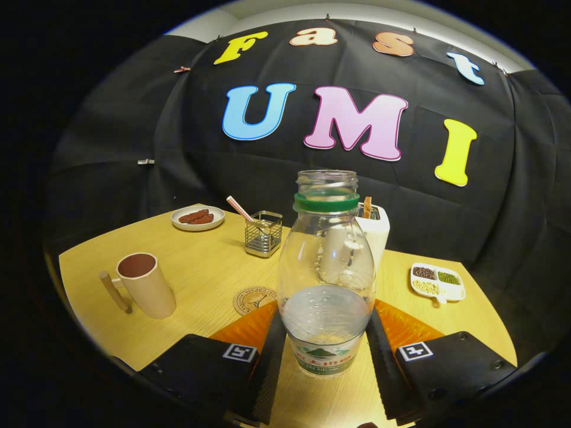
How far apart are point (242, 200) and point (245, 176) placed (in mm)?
116

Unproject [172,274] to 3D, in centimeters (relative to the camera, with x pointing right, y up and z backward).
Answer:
(-26.3, -14.8, -36.6)

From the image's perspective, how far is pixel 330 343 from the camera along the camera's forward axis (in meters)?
0.089

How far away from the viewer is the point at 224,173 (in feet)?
2.718

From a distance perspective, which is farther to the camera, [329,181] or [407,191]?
[407,191]

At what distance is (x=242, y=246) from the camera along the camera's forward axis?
0.543 m

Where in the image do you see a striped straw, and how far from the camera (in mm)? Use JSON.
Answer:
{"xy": [238, 209], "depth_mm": 479}

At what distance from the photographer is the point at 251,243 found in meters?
0.496

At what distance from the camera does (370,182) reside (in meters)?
0.619

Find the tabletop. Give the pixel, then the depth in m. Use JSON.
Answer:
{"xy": [197, 279], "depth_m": 0.370}

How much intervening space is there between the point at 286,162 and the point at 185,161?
602 millimetres

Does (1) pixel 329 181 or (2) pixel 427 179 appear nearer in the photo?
(1) pixel 329 181

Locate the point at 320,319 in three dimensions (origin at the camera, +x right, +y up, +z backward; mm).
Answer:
(16, -65, -89)

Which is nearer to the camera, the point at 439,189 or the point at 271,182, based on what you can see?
the point at 439,189

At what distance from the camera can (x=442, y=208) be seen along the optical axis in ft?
1.777

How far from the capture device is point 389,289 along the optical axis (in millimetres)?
360

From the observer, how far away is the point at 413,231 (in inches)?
23.74

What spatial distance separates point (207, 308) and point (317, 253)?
30.5 centimetres

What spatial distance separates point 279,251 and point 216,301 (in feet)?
0.847
